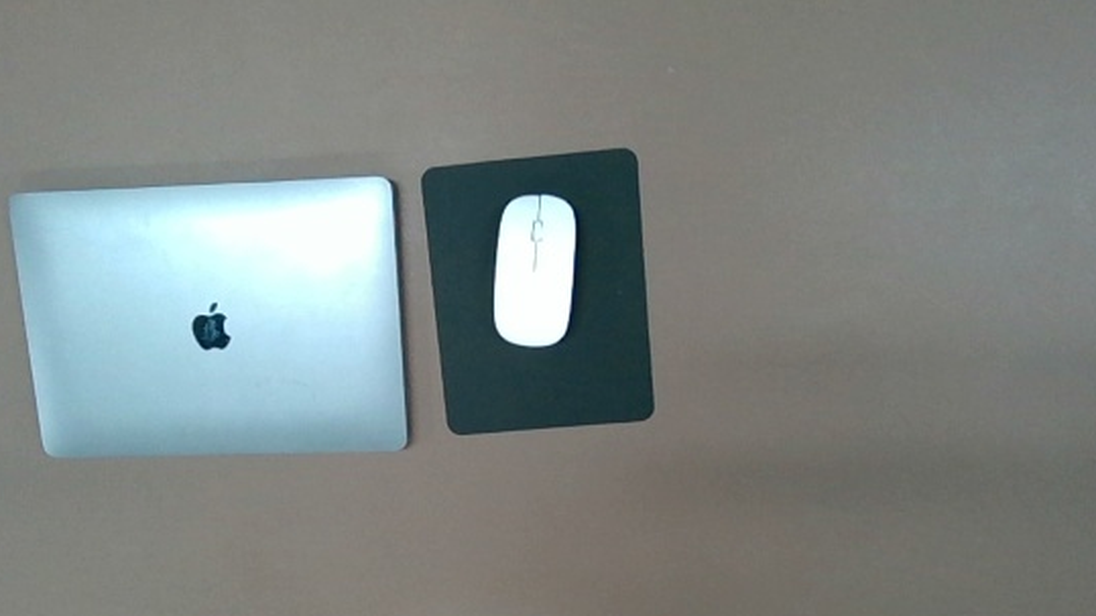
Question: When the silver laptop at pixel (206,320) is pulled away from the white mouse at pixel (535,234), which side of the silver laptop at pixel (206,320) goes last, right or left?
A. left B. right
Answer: B

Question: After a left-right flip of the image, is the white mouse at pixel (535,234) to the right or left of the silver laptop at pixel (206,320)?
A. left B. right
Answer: A

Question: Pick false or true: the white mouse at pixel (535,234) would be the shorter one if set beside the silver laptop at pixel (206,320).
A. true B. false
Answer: A

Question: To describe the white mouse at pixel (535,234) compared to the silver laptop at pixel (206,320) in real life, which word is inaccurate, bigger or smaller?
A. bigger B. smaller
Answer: A

